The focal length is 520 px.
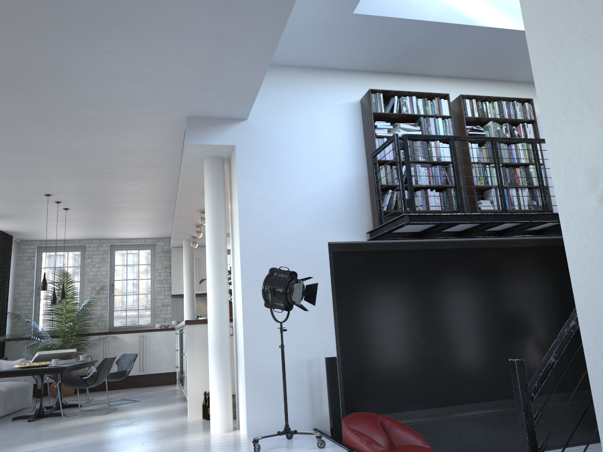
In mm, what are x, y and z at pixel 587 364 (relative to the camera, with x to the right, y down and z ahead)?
(573, 318, 1044)

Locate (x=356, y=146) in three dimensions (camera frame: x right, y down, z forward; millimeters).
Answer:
(645, -683, 6116)

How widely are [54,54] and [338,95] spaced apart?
10.3 feet

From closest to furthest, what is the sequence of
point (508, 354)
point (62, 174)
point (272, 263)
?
point (272, 263), point (508, 354), point (62, 174)

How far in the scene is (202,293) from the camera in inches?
469

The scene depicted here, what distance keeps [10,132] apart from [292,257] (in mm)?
3402

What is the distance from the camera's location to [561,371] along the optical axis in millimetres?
6236

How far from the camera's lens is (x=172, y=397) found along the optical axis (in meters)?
8.88

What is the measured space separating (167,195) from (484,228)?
5.26m

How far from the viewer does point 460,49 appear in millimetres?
6017

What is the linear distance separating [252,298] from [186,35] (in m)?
2.65

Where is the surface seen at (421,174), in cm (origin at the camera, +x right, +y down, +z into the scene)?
(138, -35, 596)

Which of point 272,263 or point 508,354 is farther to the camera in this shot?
point 508,354

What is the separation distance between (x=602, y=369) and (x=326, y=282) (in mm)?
4655

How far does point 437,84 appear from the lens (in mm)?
6630

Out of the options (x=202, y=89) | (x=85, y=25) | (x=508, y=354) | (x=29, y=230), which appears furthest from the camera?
(x=29, y=230)

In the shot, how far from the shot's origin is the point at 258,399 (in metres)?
5.16

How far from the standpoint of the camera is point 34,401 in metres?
9.74

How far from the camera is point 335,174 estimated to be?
19.6 ft

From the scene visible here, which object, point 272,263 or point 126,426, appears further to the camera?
point 126,426

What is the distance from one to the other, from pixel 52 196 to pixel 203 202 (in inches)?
97.2

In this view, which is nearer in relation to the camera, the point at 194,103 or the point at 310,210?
the point at 194,103

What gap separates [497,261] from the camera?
20.9 feet
